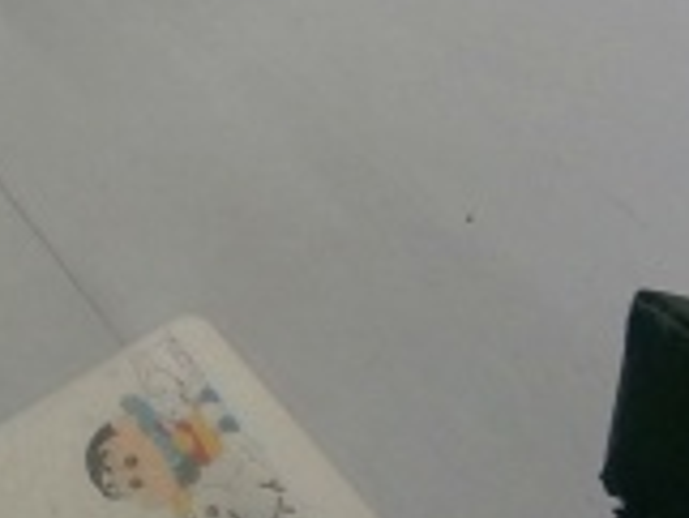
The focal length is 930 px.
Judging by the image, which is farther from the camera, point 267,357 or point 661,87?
point 661,87

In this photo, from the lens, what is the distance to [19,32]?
216mm

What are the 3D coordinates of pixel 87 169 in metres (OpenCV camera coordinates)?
(-0.056, -0.020, 0.197)

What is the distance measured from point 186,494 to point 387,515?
37mm

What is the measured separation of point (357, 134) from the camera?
21.7 centimetres

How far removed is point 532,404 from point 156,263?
3.08 inches

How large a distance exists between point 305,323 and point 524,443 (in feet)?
0.15

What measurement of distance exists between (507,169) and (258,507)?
0.10 meters

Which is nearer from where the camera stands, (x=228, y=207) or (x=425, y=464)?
(x=425, y=464)

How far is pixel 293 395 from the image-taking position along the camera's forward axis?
177 mm

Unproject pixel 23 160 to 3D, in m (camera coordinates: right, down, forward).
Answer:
(-0.070, -0.022, 0.195)

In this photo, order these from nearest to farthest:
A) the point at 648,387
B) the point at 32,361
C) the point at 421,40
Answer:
1. the point at 648,387
2. the point at 32,361
3. the point at 421,40

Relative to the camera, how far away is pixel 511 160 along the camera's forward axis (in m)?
0.22

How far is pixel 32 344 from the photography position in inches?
6.75

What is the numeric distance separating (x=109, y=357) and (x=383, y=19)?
0.12 meters

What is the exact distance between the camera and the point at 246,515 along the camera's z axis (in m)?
0.16

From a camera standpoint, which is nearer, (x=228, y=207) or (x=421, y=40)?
(x=228, y=207)

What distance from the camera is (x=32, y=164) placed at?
195 mm

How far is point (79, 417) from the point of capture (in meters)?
0.16

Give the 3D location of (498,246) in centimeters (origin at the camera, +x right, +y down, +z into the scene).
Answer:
(3.1, -0.3, 20.6)

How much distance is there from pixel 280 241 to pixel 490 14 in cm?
9.2

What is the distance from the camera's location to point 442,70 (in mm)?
233

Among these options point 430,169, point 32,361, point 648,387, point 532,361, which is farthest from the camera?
point 430,169
